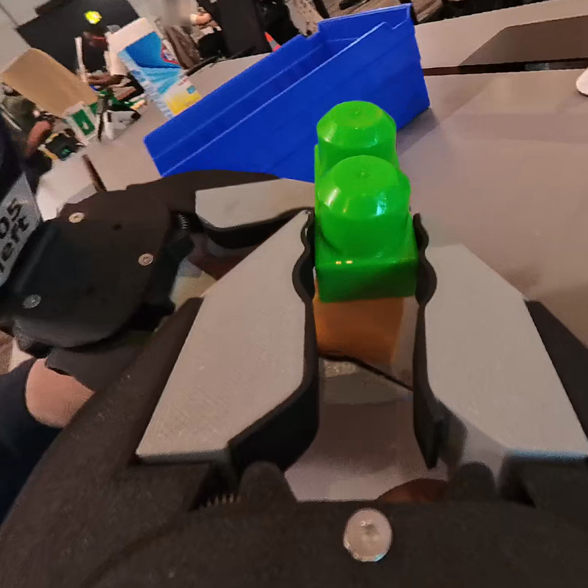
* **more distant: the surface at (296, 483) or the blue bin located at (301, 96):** the blue bin located at (301, 96)
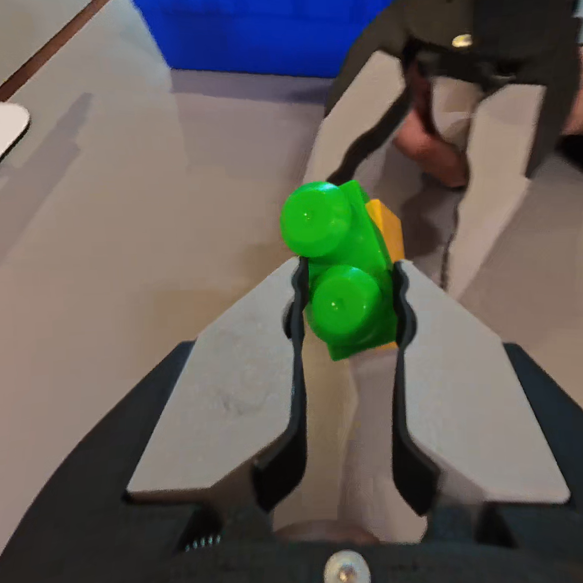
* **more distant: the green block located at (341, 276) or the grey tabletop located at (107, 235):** the grey tabletop
